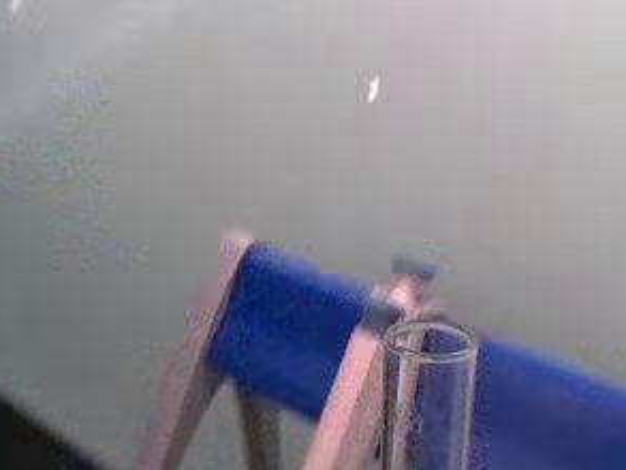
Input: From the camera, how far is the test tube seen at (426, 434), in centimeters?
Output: 14 centimeters
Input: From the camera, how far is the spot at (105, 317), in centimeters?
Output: 74 centimeters
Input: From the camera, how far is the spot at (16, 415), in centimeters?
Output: 81 centimeters
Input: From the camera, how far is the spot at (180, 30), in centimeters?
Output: 65 centimeters
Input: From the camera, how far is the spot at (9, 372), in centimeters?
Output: 85 centimeters
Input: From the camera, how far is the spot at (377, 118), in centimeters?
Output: 53 centimeters
